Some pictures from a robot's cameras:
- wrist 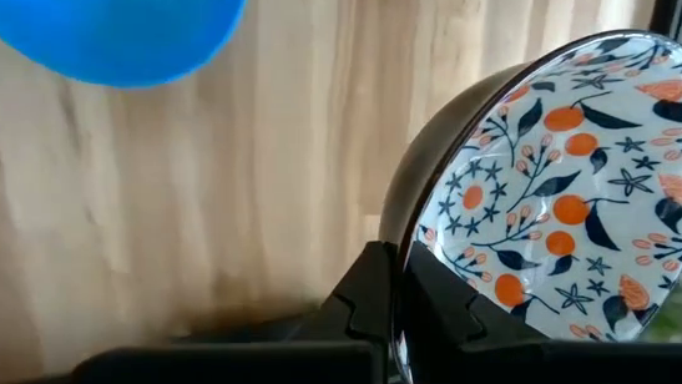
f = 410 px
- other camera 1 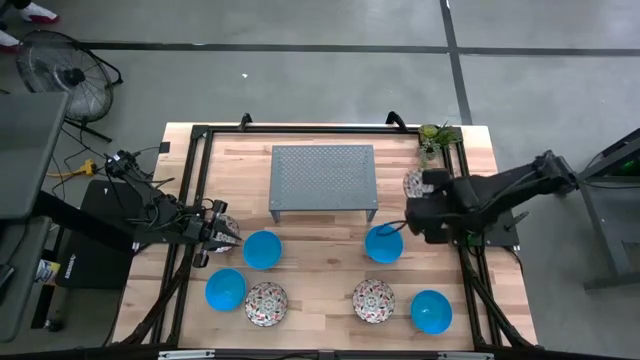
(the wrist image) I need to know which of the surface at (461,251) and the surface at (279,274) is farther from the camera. The surface at (279,274)
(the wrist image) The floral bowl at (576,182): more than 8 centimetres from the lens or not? Yep
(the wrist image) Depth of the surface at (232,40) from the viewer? 24.7 centimetres
